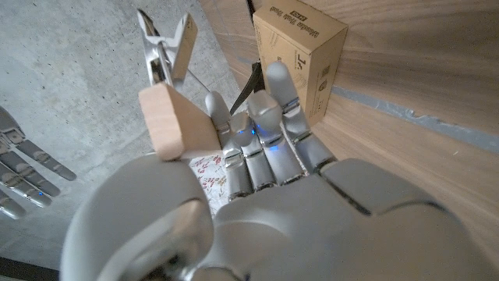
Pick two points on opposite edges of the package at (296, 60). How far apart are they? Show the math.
Real size: about 14.9 cm
Endpoints: (259, 51), (335, 71)
Size in pixels = sqrt((335 - 259)^2 + (71 - 51)^2) = 79 px
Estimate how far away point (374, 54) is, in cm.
22.9
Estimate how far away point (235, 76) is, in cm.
96.4
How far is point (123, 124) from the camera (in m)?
0.885
